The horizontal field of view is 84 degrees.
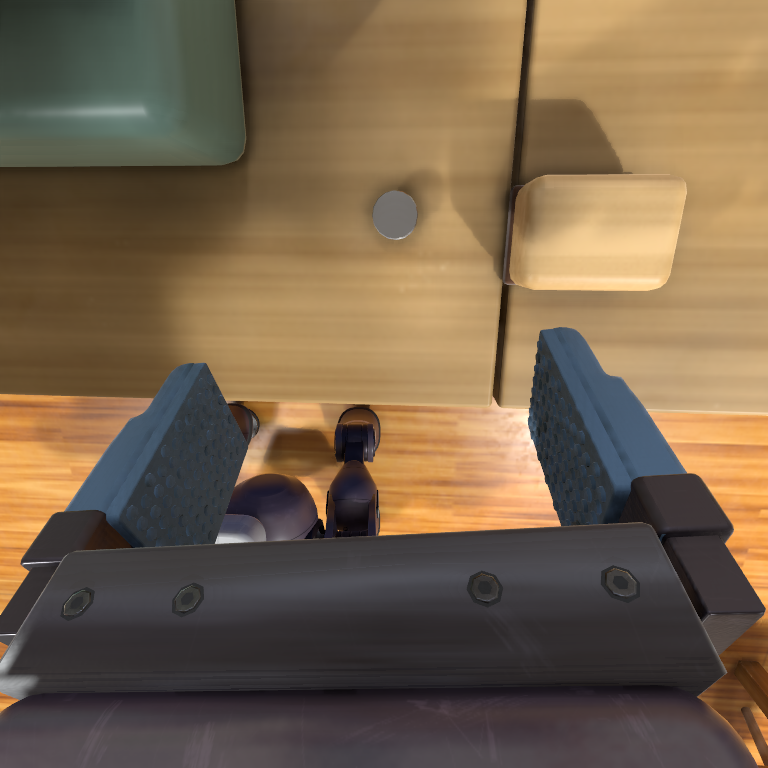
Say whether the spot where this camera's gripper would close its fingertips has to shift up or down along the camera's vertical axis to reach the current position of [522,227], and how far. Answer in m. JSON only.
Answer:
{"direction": "up", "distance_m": 0.067}

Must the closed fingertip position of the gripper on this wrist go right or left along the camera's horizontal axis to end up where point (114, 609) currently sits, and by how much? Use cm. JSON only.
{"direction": "left", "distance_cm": 3.8}

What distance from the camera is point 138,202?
210 millimetres

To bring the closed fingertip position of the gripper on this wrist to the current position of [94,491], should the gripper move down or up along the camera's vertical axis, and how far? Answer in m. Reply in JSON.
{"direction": "down", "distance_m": 0.019}

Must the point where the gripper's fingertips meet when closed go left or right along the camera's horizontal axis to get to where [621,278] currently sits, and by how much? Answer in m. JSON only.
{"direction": "right", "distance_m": 0.097}

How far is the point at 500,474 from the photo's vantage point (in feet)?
3.837

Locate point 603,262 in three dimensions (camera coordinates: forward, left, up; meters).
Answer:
(0.166, -0.087, 0.048)

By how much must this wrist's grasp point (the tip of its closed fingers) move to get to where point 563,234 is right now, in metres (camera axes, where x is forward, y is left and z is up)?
(0.033, -0.073, 0.062)

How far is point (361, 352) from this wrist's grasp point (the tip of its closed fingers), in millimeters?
97

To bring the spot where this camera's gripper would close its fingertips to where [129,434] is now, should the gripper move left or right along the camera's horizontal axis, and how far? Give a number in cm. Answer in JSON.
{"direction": "left", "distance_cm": 5.9}

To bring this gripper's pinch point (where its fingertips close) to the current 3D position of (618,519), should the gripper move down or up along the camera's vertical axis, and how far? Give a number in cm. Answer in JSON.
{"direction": "down", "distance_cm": 2.3}

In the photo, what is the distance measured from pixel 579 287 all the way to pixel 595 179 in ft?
0.132

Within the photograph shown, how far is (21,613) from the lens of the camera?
0.072 meters

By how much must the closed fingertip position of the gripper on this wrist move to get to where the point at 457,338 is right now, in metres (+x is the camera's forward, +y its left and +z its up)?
(0.088, -0.041, 0.027)

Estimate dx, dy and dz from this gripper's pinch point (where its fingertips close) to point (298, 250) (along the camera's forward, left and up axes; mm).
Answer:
(80, 40, 70)

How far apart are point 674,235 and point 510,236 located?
0.210 ft

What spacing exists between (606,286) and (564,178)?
0.150ft

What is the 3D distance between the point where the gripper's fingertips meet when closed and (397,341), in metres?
0.095

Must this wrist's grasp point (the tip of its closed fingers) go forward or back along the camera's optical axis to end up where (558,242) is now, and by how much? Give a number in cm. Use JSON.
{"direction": "forward", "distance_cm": 3.4}

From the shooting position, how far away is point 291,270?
0.215m
